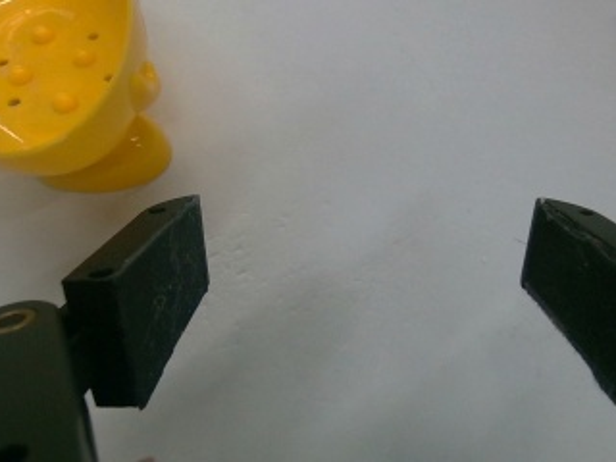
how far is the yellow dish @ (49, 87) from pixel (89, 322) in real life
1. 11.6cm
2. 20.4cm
1
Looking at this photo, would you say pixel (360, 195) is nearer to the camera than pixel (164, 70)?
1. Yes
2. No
1
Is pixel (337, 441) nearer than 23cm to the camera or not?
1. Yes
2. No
1
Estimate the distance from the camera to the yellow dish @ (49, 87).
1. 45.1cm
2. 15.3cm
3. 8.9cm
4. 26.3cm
2
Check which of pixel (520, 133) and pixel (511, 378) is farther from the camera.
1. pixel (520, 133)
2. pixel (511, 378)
1
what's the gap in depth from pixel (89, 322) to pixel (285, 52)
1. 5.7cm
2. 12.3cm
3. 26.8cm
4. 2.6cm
2
